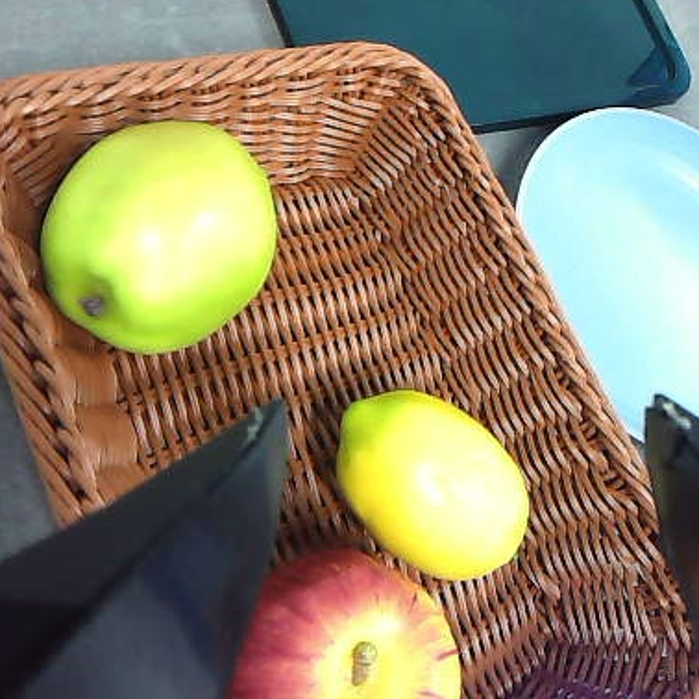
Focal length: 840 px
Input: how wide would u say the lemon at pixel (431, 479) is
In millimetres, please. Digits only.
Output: 54
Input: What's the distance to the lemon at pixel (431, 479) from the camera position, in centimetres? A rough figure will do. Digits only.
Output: 28
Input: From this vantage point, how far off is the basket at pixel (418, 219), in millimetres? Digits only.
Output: 376
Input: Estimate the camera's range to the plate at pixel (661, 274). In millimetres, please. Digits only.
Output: 475
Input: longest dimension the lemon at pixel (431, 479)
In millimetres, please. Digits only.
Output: 78
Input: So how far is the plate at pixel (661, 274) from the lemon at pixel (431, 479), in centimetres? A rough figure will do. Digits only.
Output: 23
